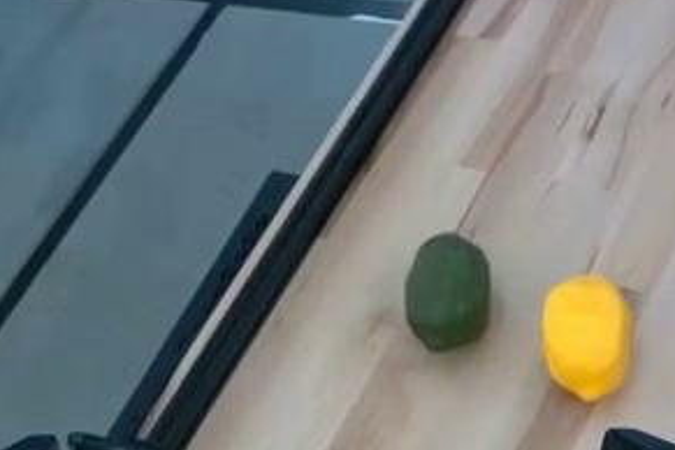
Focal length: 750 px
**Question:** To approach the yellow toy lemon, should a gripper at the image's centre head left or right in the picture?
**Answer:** right

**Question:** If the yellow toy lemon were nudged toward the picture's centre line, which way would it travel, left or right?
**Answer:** left

